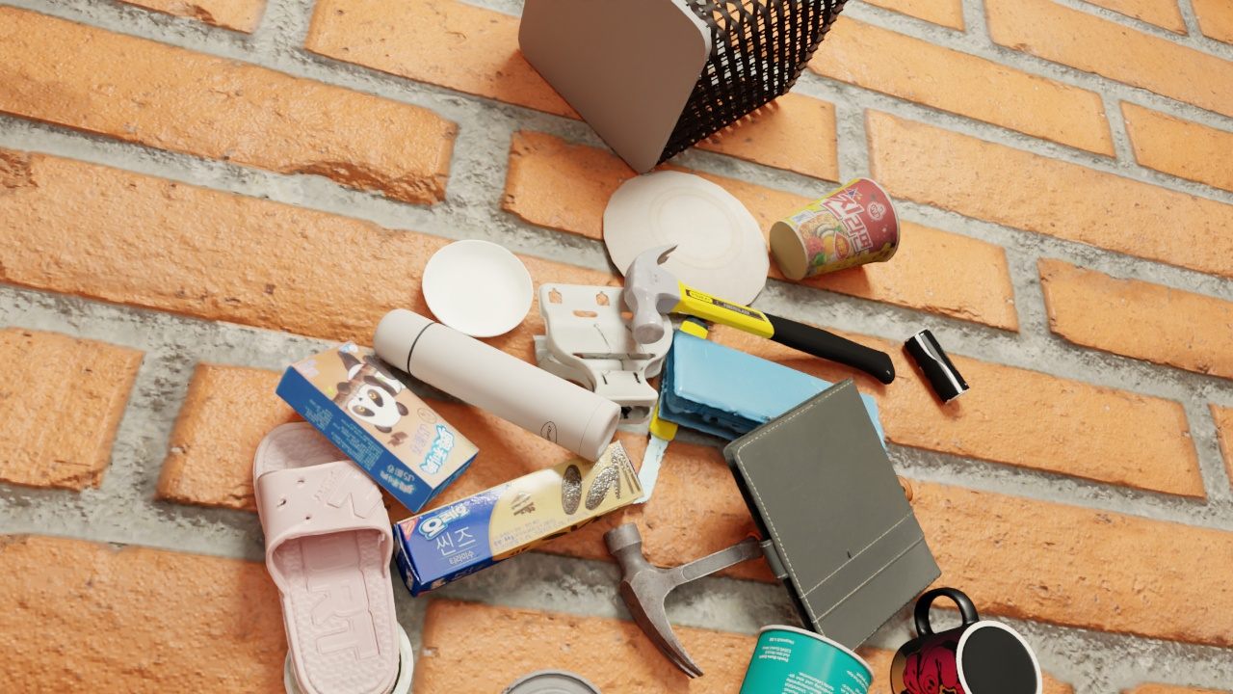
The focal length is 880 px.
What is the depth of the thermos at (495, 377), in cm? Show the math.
Edge pixels: (377, 324), (613, 436)
Physical size across the line of sight ≈ 22.5 cm
Size in pixels = √((613 − 377)² + (436 − 324)²) = 261 px
Distance from the camera = focal length × physical size / size in pixels = 880 × 22.5 / 261 = 75.9 cm
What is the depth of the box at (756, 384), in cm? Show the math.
Edge pixels: (674, 333), (832, 385)
Physical size across the line of sight ≈ 16.3 cm
Size in pixels = √((832 − 674)² + (385 − 333)²) = 166 px
Distance from the camera = focal length × physical size / size in pixels = 880 × 16.3 / 166 = 86.4 cm
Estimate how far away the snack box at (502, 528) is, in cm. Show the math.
Edge pixels: (396, 563), (634, 468)
Physical size across the line of sight ≈ 21.4 cm
Size in pixels = √((634 − 396)² + (563 − 468)²) = 256 px
Distance from the camera = focal length × physical size / size in pixels = 880 × 21.4 / 256 = 73.6 cm
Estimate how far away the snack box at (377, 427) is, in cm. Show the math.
Edge pixels: (307, 358), (450, 484)
Physical size across the line of sight ≈ 15.7 cm
Size in pixels = √((450 − 307)² + (484 − 358)²) = 191 px
Distance from the camera = focal length × physical size / size in pixels = 880 × 15.7 / 191 = 72.3 cm
